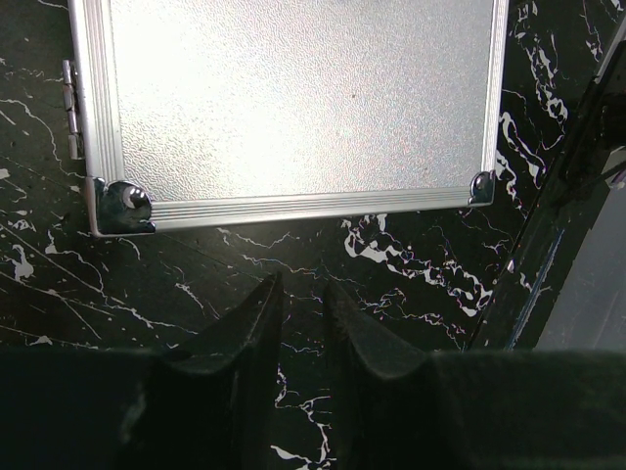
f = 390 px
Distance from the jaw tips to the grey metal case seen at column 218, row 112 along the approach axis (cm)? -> About 1.6 centimeters
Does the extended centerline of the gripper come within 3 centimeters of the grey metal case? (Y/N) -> N
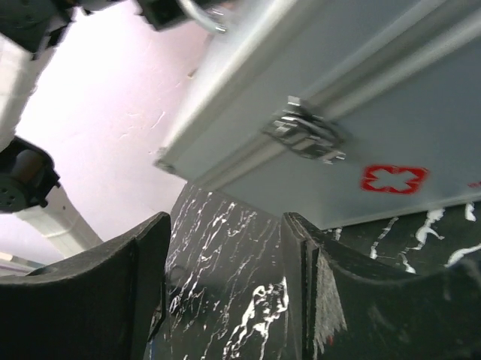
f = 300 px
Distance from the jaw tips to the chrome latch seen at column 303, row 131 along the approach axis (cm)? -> About 2.5 centimeters
